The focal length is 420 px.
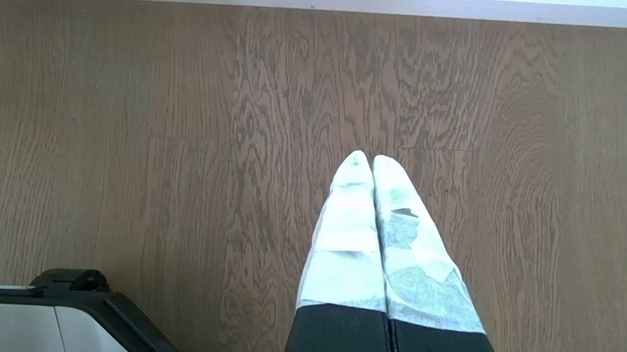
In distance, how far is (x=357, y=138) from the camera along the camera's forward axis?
0.659 metres

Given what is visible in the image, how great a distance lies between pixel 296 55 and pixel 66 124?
1.243 ft

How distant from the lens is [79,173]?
659 millimetres

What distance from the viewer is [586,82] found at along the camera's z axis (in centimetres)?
66.3

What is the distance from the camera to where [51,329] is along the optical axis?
0.433 metres

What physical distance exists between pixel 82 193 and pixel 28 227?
0.316 ft

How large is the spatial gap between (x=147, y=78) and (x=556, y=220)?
0.687m

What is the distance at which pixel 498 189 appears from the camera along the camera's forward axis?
0.644 meters

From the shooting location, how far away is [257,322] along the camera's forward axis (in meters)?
0.629

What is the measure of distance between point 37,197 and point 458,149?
0.661 m

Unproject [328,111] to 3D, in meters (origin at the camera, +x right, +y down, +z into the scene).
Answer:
(0.025, -0.103, 0.665)

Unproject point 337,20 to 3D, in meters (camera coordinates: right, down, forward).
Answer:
(0.039, -0.253, 0.683)

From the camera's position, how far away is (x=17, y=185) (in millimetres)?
657

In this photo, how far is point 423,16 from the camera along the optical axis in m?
0.680

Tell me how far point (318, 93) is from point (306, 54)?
0.223ft

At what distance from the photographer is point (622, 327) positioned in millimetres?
623

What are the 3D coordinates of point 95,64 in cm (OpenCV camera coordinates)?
(-34.6, -17.8, 68.0)

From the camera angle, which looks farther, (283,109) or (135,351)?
(283,109)

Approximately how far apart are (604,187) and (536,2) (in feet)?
1.029

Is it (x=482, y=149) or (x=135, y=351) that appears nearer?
(x=135, y=351)
